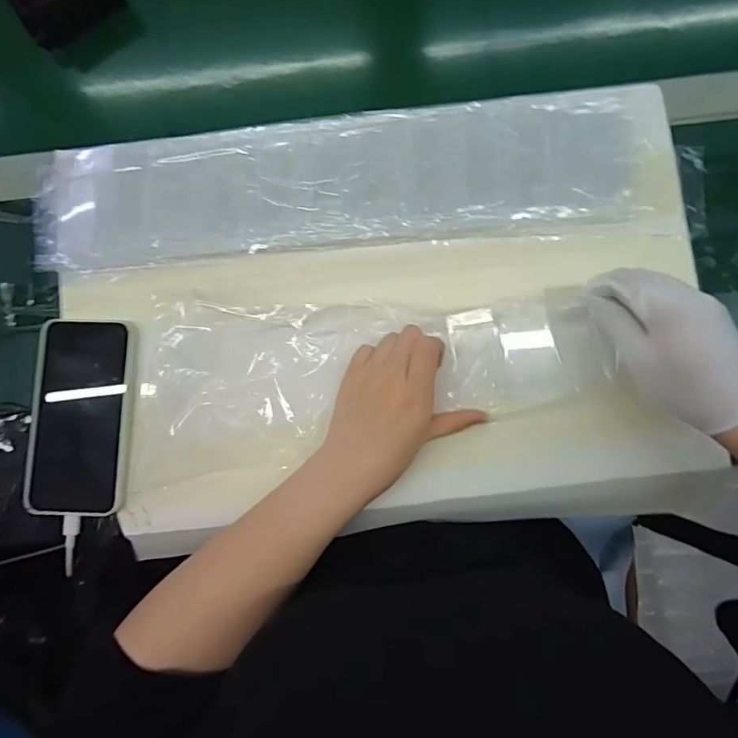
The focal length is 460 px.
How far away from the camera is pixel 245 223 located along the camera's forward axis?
0.378 meters

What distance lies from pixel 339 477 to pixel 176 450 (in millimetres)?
138

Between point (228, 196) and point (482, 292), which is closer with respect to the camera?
point (228, 196)

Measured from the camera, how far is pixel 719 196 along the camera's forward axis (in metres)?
0.372

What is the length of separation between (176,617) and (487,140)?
0.420m

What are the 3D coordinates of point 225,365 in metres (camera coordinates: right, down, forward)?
(-0.115, -0.005, 0.384)

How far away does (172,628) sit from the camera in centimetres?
33.0

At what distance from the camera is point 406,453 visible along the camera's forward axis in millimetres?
358

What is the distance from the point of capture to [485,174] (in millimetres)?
364

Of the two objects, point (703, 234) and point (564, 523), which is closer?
point (703, 234)

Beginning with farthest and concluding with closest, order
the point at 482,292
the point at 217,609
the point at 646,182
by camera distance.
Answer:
the point at 482,292, the point at 646,182, the point at 217,609

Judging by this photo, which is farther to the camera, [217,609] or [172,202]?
[172,202]

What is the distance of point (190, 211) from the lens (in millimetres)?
383

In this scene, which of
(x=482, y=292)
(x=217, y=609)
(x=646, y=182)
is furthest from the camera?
(x=482, y=292)

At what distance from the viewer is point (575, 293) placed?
349 millimetres

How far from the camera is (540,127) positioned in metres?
0.357

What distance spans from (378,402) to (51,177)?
0.347 m

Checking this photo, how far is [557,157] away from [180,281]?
32.6 cm

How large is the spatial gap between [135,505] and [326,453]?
0.559 ft

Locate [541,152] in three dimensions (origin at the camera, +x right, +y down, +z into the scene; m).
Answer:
(0.142, -0.179, 0.358)

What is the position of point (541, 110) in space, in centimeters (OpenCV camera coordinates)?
(14.3, -21.5, 35.8)

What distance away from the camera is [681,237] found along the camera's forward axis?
14.82 inches

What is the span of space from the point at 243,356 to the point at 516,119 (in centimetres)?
29.7
